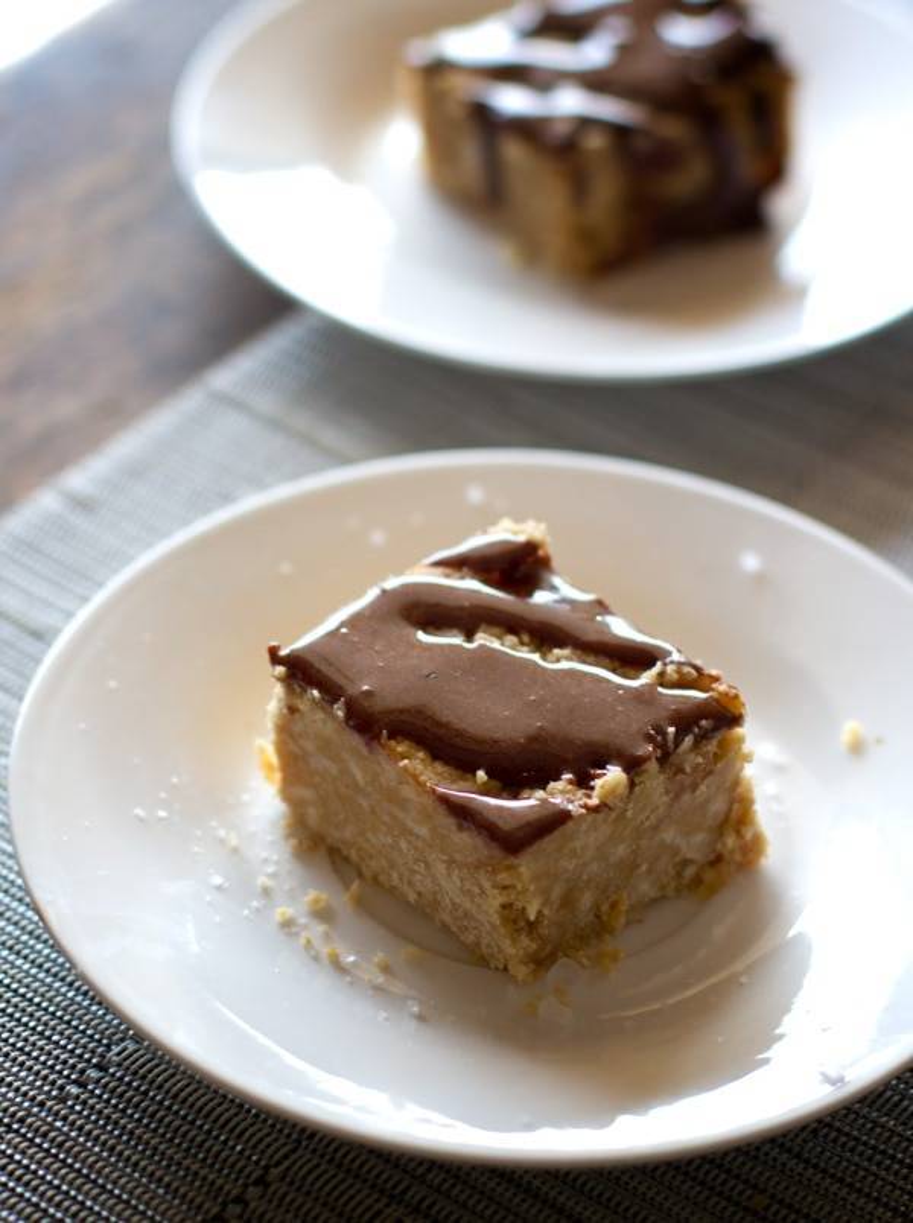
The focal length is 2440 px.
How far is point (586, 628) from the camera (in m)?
0.38
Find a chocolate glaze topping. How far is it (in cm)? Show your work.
Position in the image: (502, 680)
Endpoints: (274, 648), (735, 721)
Size in pixels = sqrt((735 - 274)^2 + (721 - 648)^2) = 467 px
Physical size: about 7.0 cm
Distance from the camera = focal length * physical size / size in pixels = 2440 * 7.0 / 467 = 36.6 cm
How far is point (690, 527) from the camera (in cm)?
42.3
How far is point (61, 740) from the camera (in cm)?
38.1
